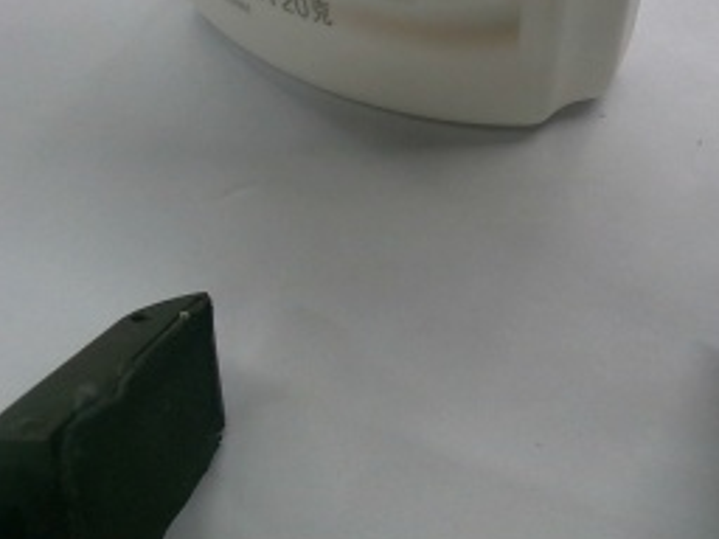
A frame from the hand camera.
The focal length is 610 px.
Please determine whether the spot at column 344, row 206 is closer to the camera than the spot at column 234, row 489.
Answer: no
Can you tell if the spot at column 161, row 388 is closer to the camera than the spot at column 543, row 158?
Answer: yes
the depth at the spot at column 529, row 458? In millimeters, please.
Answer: 94 mm
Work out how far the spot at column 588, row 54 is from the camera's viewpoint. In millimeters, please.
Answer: 105 mm
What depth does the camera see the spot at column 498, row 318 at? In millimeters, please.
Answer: 105 mm
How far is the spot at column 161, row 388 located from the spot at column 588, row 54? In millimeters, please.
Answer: 88 mm
